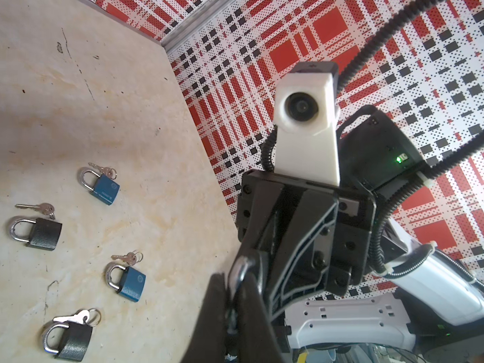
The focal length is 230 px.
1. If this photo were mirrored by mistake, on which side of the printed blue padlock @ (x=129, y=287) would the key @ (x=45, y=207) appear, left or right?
right
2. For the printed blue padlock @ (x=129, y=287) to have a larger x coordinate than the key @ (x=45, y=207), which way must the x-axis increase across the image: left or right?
right
